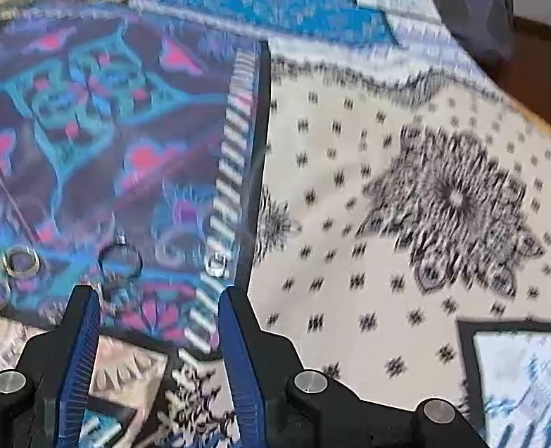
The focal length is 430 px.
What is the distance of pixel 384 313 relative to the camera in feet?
0.513

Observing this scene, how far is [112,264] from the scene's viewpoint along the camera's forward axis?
20.2cm

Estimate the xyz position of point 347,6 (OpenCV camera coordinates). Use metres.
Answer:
(0.097, -0.246, 0.461)

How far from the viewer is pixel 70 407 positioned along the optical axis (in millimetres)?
73

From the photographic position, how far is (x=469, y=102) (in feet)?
0.839

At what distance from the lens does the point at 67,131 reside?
0.217 meters

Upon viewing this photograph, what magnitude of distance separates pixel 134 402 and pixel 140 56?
8.26 inches

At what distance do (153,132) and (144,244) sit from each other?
0.200 ft

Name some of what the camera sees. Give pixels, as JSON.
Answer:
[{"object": "darker ring", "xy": [118, 265]}, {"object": "gold rings", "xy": [20, 264]}]

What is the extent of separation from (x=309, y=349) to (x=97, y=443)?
0.310ft

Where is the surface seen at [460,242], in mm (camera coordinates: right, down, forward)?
(85, 9, 184)

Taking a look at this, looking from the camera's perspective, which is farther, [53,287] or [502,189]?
[502,189]

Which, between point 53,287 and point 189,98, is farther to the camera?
point 189,98

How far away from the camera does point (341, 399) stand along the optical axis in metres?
0.080

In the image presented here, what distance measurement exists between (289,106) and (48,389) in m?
0.204

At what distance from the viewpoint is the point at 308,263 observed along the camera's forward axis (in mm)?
200

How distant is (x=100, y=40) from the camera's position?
258 mm

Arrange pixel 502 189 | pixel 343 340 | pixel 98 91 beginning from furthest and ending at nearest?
pixel 98 91 → pixel 502 189 → pixel 343 340
